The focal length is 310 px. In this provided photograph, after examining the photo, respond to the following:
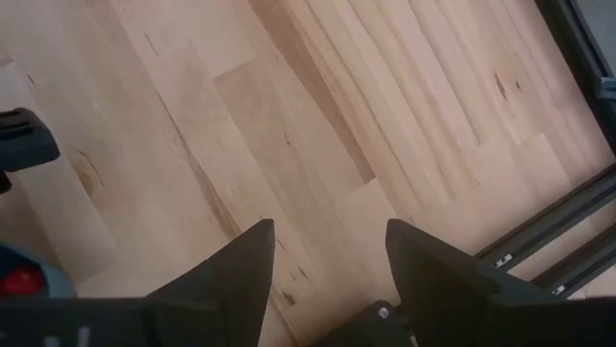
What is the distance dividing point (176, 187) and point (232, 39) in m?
0.14

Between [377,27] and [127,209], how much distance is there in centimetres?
28.7

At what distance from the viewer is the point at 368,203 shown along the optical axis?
0.968 feet

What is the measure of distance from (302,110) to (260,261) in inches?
8.87

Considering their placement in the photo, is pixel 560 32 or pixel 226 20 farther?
pixel 560 32

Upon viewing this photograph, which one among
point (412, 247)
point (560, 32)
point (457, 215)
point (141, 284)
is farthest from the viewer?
point (560, 32)

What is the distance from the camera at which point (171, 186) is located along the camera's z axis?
27.2 centimetres

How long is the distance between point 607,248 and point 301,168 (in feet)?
1.05

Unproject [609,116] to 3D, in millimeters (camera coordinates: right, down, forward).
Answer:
(321, -63, 326)

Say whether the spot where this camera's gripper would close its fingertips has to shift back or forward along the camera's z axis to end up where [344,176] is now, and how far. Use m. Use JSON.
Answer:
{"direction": "forward", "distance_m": 0.184}

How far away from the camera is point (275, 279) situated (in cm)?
28.0

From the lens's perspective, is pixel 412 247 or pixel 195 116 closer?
pixel 412 247

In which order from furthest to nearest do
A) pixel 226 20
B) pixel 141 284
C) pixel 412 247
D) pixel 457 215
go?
1. pixel 457 215
2. pixel 226 20
3. pixel 141 284
4. pixel 412 247

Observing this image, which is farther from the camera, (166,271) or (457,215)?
(457,215)

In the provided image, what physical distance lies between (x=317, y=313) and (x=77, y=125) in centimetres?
26.6

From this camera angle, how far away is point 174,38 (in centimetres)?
27.9

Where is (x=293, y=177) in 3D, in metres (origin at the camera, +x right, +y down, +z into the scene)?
(-0.011, 0.002, 0.287)

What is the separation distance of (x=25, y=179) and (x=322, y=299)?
27.4 centimetres

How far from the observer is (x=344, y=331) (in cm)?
26.2

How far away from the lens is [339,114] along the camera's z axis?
0.971 feet

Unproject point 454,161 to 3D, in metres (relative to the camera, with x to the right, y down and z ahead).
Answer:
(0.149, -0.014, 0.310)

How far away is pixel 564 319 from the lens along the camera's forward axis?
0.140ft

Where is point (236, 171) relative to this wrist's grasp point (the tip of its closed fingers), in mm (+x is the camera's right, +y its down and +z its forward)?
(-72, -23, 171)

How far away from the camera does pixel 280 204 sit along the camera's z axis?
0.28m

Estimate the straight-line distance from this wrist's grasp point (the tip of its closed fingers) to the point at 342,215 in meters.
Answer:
0.18

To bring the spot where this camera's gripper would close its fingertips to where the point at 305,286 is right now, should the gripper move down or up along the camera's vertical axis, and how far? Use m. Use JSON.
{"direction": "down", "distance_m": 0.082}

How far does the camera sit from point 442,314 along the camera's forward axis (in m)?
0.07
